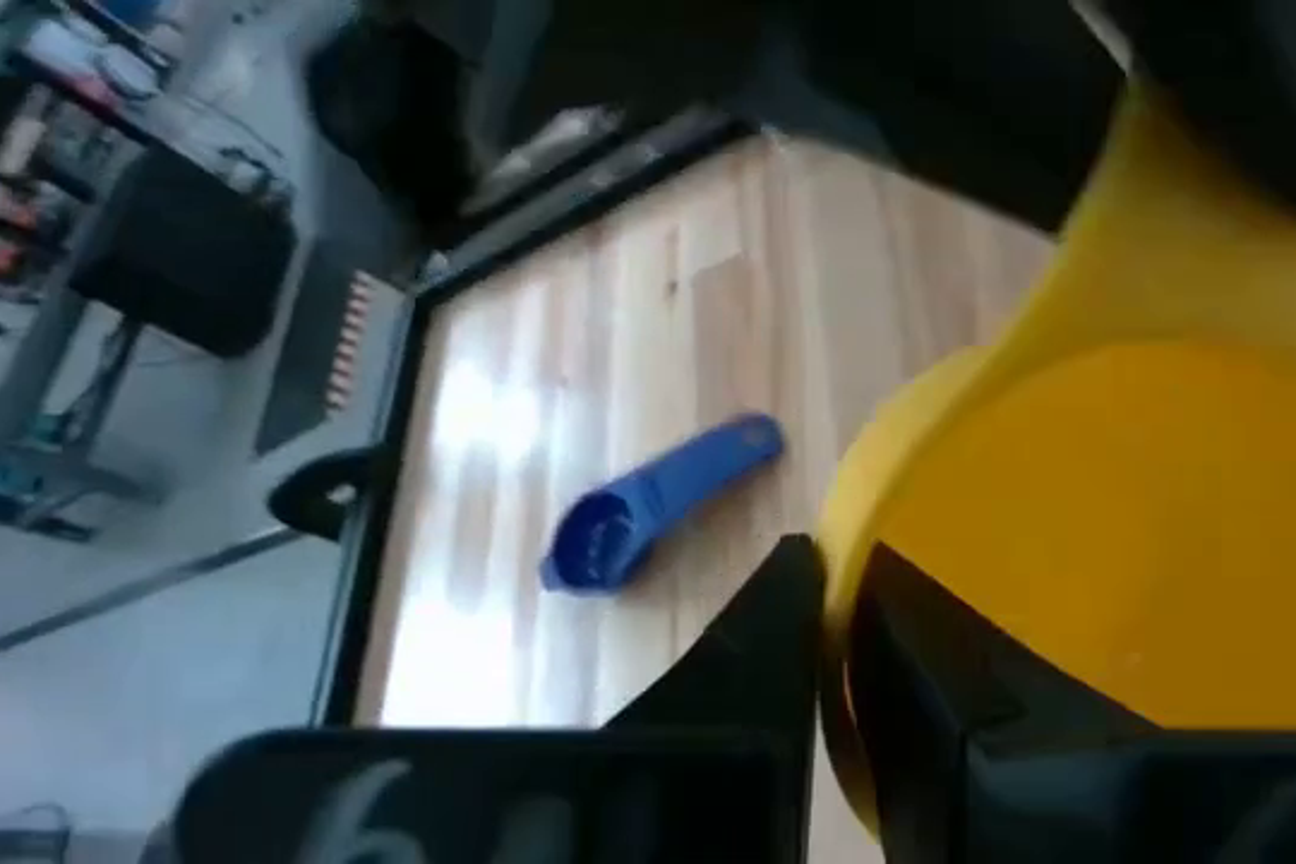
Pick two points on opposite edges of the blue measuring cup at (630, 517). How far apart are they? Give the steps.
True size ≈ 13.0 cm
Edge pixels: (549, 587), (754, 413)
Apparent size = √((754 - 549)² + (587 - 413)²) = 269 px
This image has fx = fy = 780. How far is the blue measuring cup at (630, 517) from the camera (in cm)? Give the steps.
Depth = focal length × true size / apparent size = 780 × 13.0 / 269 = 37.7 cm
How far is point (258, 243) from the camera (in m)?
3.127
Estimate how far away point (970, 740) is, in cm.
5.8
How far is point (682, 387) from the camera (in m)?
0.419
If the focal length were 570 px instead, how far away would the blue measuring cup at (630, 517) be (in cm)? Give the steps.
Depth = focal length × true size / apparent size = 570 × 13.0 / 269 = 27.5 cm
